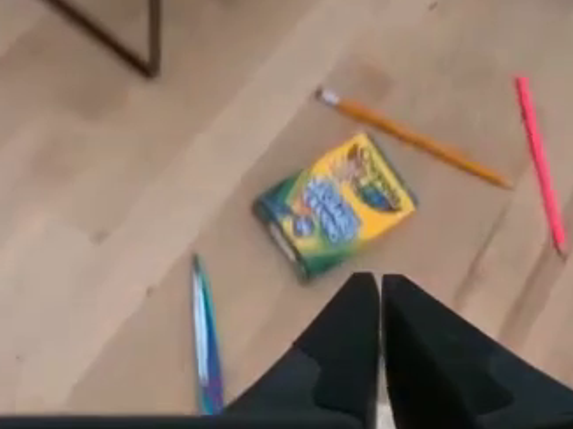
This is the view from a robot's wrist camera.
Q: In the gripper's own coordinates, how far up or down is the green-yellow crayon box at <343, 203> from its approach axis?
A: 8.7 centimeters down.
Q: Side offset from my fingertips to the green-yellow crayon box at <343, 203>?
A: 0.1 centimeters left.
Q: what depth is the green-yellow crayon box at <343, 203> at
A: ~41.5 centimeters.
